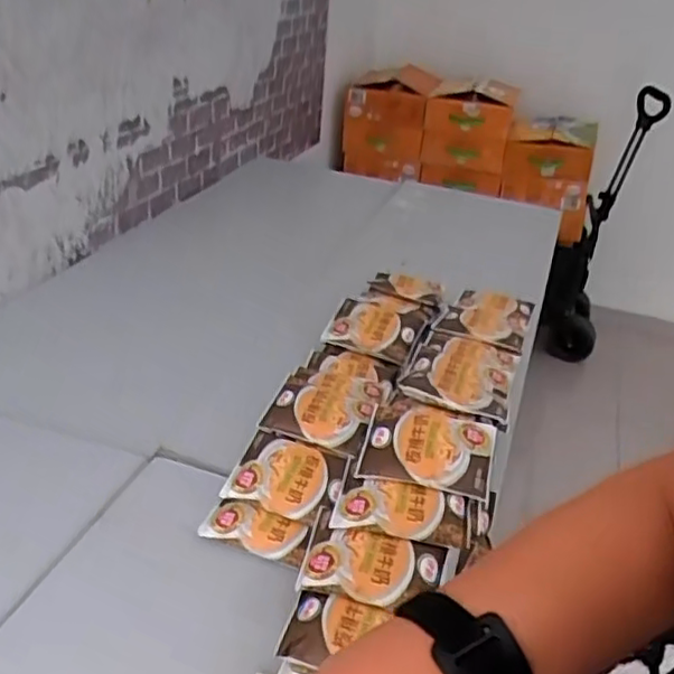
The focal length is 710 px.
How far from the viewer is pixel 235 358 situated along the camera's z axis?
1.77 metres

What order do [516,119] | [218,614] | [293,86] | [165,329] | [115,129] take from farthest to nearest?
[516,119] → [293,86] → [165,329] → [115,129] → [218,614]

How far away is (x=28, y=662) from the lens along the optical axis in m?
0.69

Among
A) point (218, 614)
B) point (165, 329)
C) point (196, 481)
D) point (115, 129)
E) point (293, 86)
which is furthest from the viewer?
point (293, 86)

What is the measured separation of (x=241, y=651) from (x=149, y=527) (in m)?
0.15

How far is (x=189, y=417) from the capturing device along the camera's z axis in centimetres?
174.1

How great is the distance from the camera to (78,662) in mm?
697

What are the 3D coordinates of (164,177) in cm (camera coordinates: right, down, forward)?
(-36.6, -33.7, 150.5)

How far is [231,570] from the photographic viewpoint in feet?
2.36

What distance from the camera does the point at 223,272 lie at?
173.5 cm

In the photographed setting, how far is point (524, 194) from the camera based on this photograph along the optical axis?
2271 millimetres

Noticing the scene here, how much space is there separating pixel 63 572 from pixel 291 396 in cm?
30.6

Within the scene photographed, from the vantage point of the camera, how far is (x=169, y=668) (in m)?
0.70

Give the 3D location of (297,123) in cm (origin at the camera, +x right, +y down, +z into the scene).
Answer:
(-11.9, -63.7, 212.3)

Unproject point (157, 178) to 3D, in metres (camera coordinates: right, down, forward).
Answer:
(-0.373, -0.329, 1.477)

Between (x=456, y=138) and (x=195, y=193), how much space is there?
97.7cm

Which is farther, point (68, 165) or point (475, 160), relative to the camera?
point (475, 160)

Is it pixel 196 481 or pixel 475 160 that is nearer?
pixel 196 481

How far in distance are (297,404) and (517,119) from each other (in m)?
1.75

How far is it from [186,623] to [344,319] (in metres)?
0.49

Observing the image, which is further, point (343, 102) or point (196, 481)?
point (343, 102)

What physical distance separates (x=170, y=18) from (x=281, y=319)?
726 mm

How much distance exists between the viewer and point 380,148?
93.26 inches
